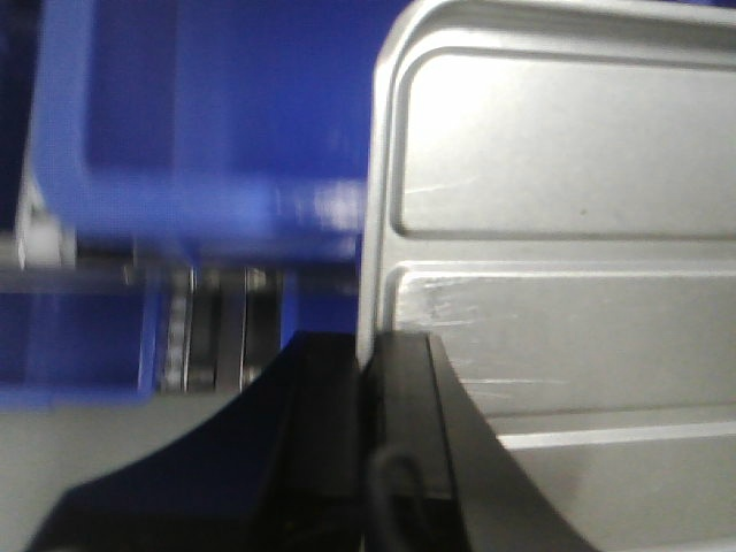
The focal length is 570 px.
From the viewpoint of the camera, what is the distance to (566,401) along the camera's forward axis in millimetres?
145

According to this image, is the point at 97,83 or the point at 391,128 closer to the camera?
the point at 391,128

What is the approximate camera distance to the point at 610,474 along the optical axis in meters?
0.145

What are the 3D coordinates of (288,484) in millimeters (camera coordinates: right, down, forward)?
(-8, 29, 71)

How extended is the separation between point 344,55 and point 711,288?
320mm

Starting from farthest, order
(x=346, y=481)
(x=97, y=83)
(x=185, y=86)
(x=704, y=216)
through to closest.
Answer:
1. (x=185, y=86)
2. (x=97, y=83)
3. (x=704, y=216)
4. (x=346, y=481)

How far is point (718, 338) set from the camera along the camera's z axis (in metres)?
0.149

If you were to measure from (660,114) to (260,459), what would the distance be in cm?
12.3

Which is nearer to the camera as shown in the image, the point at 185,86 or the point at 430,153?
the point at 430,153

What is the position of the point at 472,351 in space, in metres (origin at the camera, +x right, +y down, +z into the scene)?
(0.029, 0.024, 0.138)

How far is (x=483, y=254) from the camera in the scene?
134 mm

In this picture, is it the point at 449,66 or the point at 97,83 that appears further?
the point at 97,83

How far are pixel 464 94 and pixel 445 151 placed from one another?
0.013 meters

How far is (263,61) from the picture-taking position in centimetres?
40.4

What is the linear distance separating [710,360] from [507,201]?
0.072 m

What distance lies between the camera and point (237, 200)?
0.638ft

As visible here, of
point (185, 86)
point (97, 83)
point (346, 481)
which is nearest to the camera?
point (346, 481)

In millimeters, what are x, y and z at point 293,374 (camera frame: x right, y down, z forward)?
(-10, 21, 97)

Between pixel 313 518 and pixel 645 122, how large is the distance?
0.386ft

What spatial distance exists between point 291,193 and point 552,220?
9.1 cm

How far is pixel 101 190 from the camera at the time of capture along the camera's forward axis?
7.63 inches

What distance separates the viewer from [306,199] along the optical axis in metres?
0.195

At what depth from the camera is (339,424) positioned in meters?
0.086
